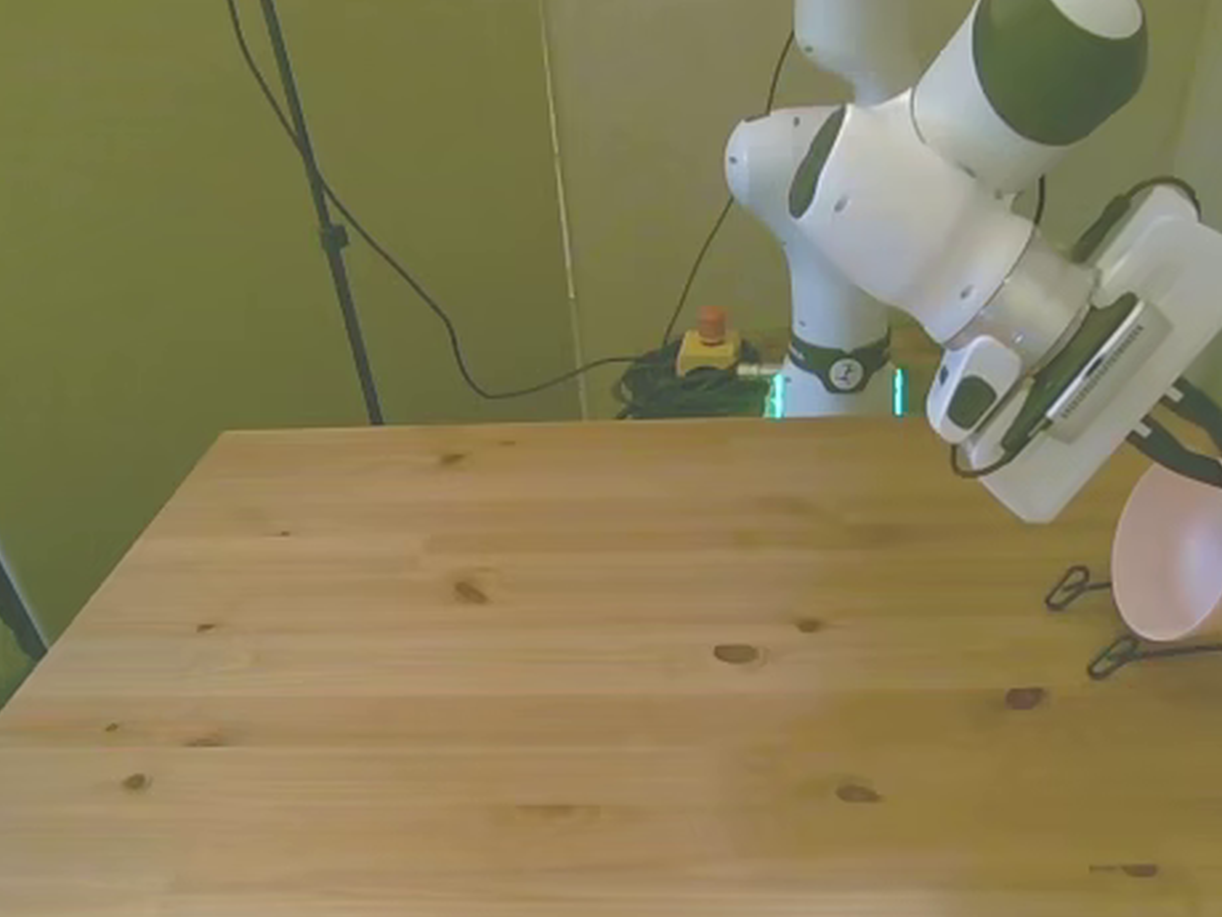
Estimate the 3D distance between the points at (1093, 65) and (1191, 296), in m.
0.14
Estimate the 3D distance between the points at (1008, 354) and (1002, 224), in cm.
7.3
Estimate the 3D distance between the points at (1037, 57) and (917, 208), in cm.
9.4
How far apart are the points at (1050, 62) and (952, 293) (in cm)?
12.6
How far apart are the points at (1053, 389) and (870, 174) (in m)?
0.17
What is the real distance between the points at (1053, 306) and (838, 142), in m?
0.15
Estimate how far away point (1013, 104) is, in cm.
56.2
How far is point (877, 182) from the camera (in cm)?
57.7
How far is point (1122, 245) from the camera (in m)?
0.60
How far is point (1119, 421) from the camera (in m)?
0.62
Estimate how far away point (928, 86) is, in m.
0.61
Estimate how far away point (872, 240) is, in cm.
58.6
